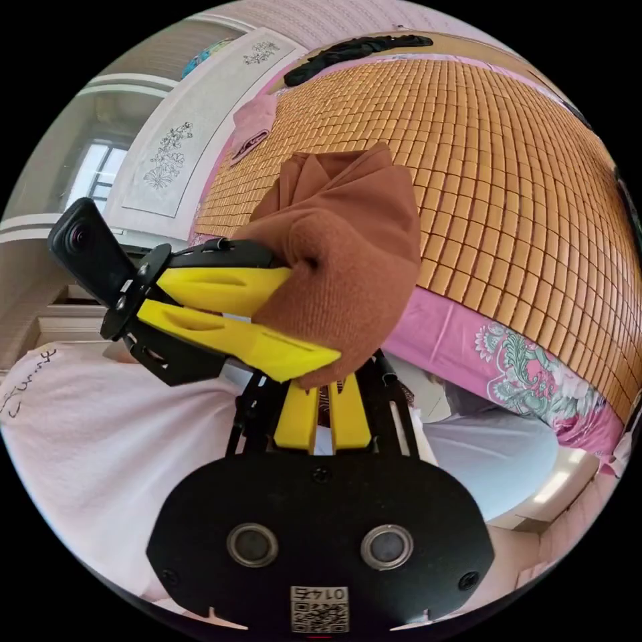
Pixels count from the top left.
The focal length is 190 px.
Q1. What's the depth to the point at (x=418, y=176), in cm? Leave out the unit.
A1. 17.1

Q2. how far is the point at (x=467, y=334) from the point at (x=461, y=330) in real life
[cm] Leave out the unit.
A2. 0.7

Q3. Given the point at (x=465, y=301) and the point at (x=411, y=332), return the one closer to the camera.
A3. point at (x=465, y=301)

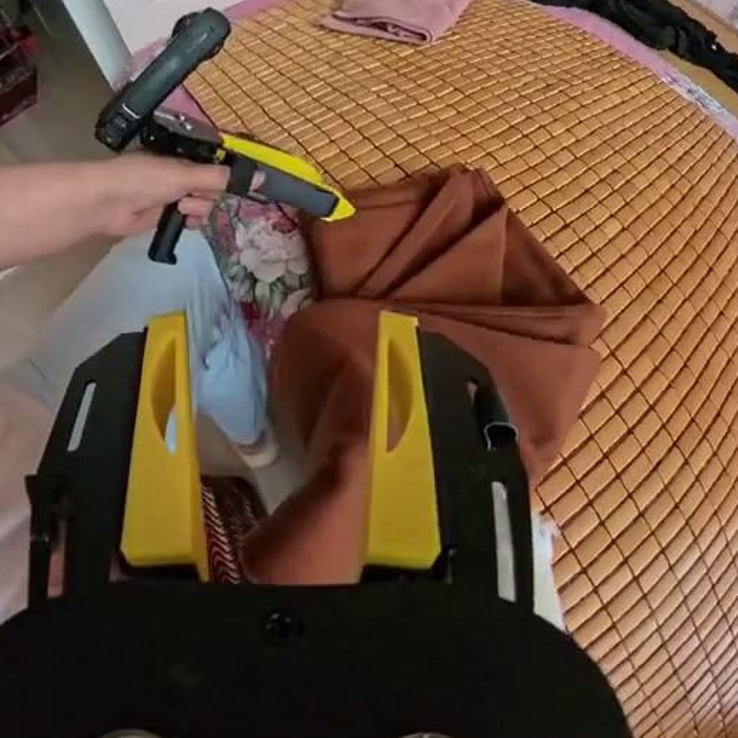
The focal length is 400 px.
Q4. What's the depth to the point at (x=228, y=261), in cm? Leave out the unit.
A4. 39.1

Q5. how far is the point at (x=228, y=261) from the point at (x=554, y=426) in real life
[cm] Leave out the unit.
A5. 33.9

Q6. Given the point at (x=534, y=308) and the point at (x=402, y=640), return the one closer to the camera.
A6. point at (x=402, y=640)

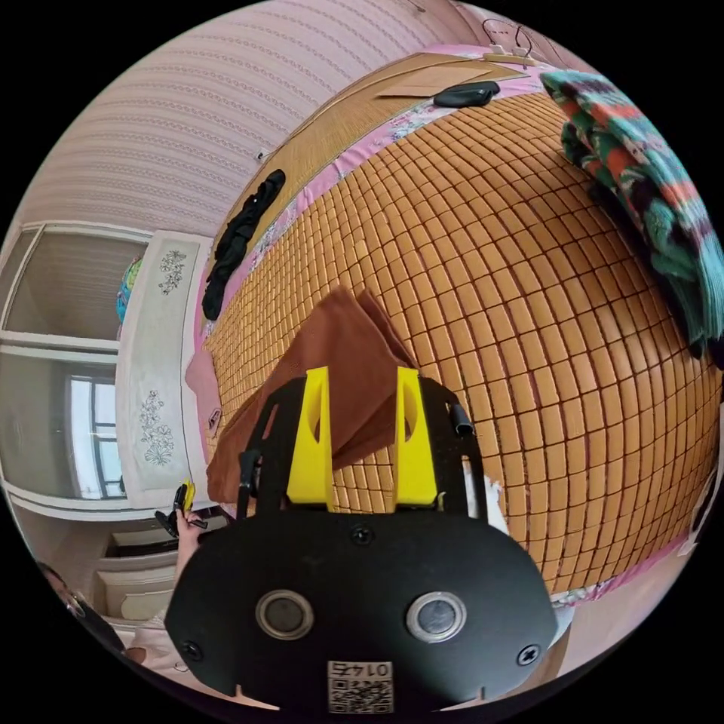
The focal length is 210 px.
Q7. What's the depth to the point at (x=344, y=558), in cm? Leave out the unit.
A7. 3.9

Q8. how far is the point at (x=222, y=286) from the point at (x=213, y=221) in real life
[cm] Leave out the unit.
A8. 85.7

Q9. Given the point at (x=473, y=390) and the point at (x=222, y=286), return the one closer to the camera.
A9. point at (x=473, y=390)

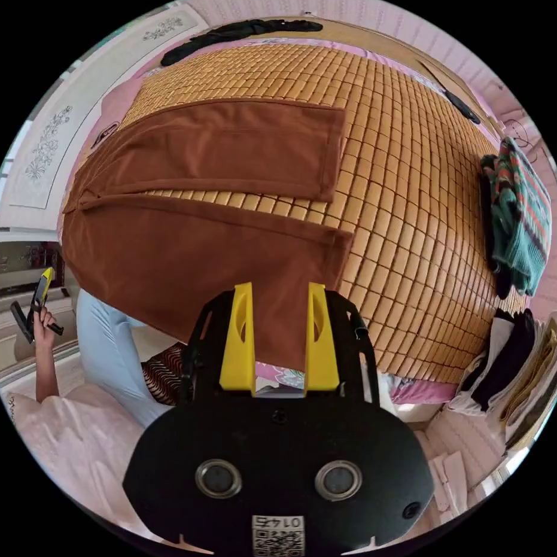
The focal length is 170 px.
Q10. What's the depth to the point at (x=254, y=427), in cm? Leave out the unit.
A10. 3.9

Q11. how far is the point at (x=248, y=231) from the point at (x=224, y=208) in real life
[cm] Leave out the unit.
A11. 4.4

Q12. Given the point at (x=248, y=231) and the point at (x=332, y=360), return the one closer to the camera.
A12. point at (x=332, y=360)

